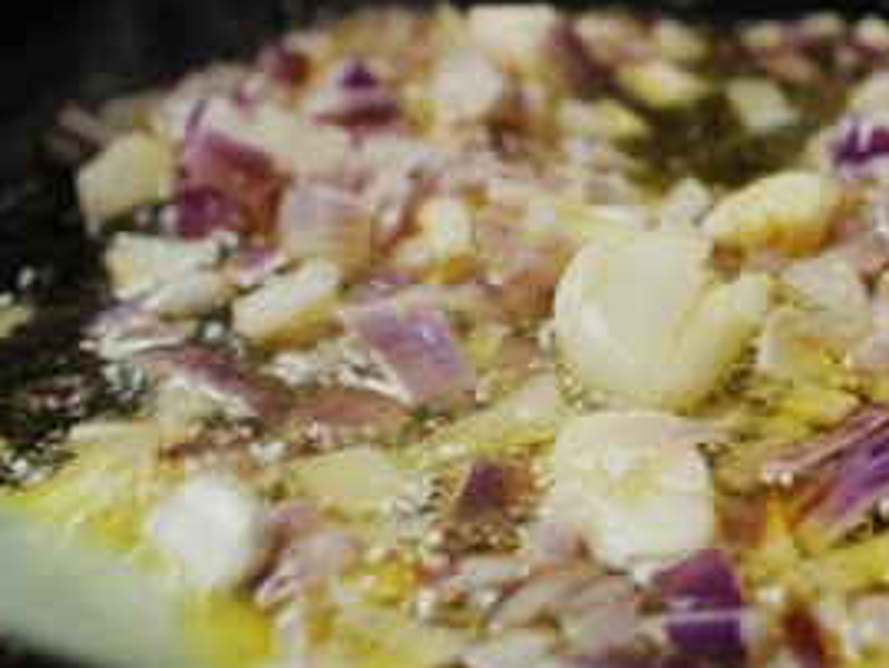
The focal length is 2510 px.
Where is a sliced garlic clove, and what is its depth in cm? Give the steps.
Location: (652, 319)
Endpoints: (556, 319), (761, 319)
Apparent span = 761 − 556 = 205 px
Real span ≈ 1.8 cm
Depth = focal length × real span ÷ apparent span = 2510 × 1.8 ÷ 205 = 22.0 cm
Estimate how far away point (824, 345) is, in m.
0.23
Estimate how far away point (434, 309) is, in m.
0.24
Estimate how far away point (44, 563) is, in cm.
20.7
